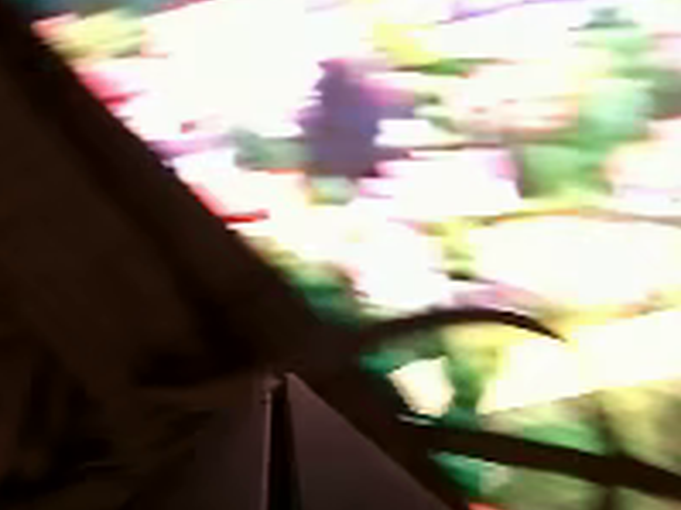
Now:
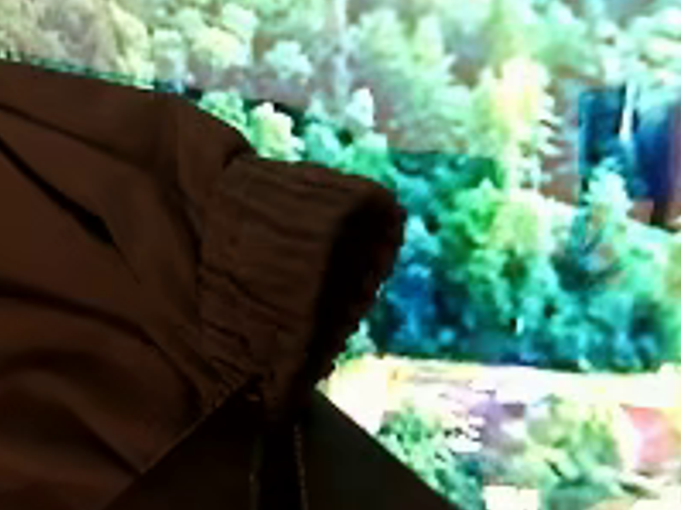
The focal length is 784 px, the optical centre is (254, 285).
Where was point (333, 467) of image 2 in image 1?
on the gripper
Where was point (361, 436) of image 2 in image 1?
on the gripper
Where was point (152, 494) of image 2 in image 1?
on the gripper
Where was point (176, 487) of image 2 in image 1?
on the gripper
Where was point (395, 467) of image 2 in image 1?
on the gripper
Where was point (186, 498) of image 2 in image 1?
on the gripper
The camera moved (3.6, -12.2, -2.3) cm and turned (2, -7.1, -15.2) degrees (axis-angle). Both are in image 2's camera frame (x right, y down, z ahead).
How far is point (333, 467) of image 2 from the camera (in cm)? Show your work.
Match in image 1: it moves with the camera, so can't triangulate
Depth by eye ~ 14.2 cm
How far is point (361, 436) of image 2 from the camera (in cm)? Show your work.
Match in image 1: it moves with the camera, so can't triangulate
Depth by eye ~ 15.8 cm
